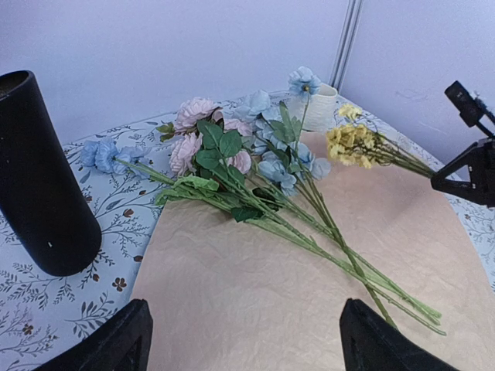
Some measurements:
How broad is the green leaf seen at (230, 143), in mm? Roughly 34 mm.
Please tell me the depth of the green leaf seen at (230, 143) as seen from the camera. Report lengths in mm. Roughly 356 mm.
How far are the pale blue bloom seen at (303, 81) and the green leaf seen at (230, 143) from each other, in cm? Roughly 18.3 cm.
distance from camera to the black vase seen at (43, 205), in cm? Roughly 18.5 cm.
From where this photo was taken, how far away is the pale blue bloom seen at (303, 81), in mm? Roughly 425 mm.
